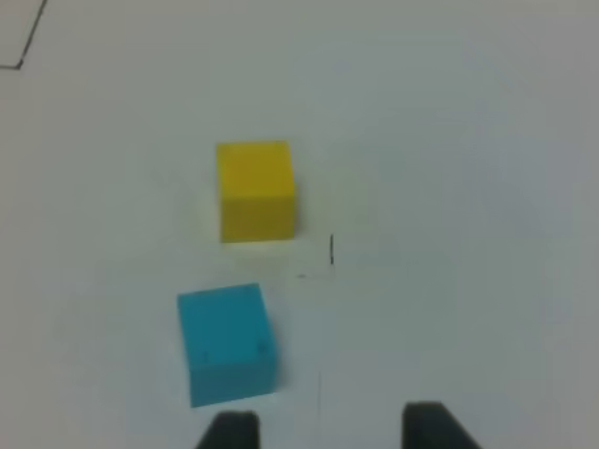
From where this photo was taken, how far away is the blue cube seen at (x=226, y=343)?
362mm.
need distance the blue cube seen at (x=226, y=343) to pixel (x=424, y=351)
It comes to 110mm.
camera to pixel (x=233, y=162) distance pls
Pixel (x=233, y=162) sits about 433mm away.
Need depth of pixel (x=149, y=172) from the camera.
The camera is 473mm from pixel (x=149, y=172).
What's the additional depth of pixel (x=512, y=210) compared with pixel (x=424, y=351)?
71mm.
